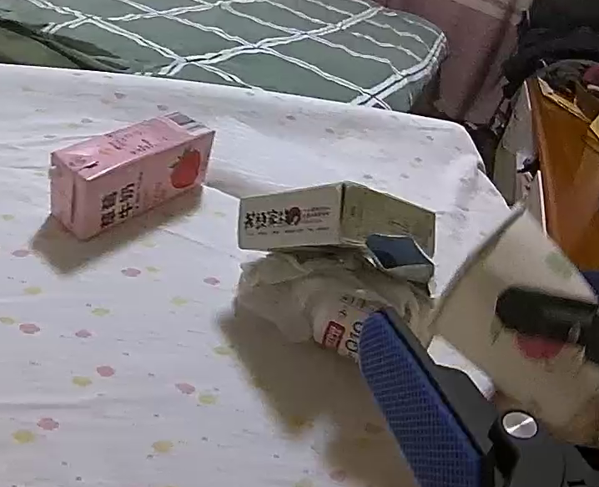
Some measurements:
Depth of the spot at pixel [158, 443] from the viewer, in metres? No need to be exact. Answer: 0.22 m
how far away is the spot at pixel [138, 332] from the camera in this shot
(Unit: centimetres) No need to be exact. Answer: 27 cm
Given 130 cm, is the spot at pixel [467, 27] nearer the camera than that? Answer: nope
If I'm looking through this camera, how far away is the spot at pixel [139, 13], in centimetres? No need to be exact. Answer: 129 cm
